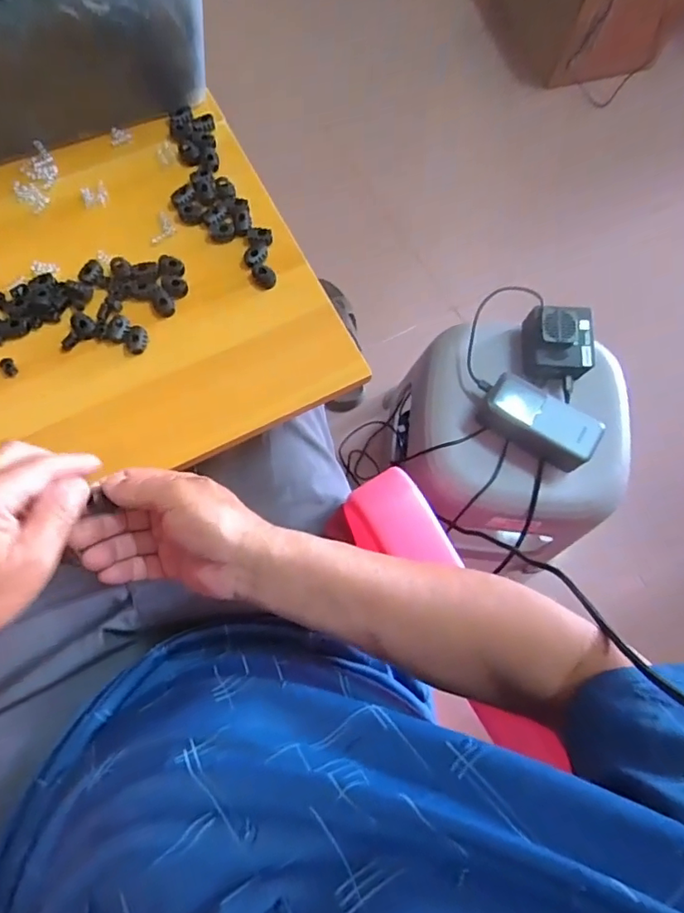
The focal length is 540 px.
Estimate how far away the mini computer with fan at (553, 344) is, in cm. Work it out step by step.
Endpoints: (557, 306), (557, 380)
Real span ≈ 9.1 cm
Span in the image = 380 - 306 = 74 px
Depth = focal length × real span / span in the image = 540 × 9.1 / 74 = 66.4 cm
